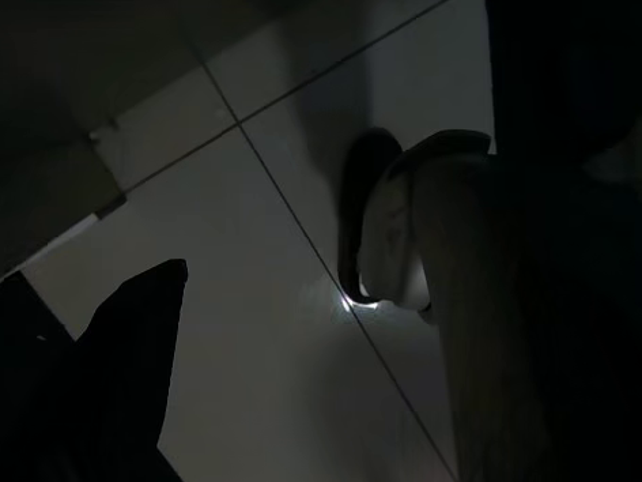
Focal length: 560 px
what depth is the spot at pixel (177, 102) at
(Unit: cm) 58 cm
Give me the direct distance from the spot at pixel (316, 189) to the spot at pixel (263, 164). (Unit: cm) 7 cm
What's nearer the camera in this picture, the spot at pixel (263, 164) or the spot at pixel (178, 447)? the spot at pixel (263, 164)
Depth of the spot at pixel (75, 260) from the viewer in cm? 63 cm
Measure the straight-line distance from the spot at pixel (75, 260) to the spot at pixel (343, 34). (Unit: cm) 39 cm
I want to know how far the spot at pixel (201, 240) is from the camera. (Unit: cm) 63 cm
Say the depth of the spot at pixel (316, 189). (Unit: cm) 62 cm
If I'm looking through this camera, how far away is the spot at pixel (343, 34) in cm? 58 cm
